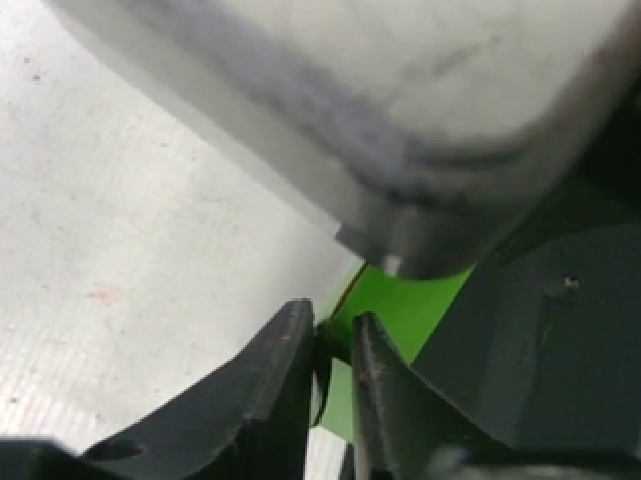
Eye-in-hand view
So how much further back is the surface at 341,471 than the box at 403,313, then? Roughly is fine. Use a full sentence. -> The surface at 341,471 is farther from the camera than the box at 403,313 by 147 mm.
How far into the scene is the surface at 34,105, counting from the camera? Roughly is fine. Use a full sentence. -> From the lens, the surface at 34,105 is about 327 mm away.
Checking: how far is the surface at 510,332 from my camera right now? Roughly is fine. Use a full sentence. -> The distance between the camera and the surface at 510,332 comes out to 353 mm.
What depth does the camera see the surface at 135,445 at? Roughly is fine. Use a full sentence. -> The z-distance from the camera to the surface at 135,445 is 76 mm.
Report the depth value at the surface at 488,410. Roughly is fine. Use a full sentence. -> Along the camera's viewing axis, the surface at 488,410 is 336 mm out.
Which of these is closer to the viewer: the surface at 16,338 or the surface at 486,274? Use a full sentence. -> When the surface at 16,338 and the surface at 486,274 are compared by distance to the camera, the closer is the surface at 16,338.
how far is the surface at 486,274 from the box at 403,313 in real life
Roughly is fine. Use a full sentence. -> The Euclidean distance from the box at 403,313 to the surface at 486,274 measures 208 mm.
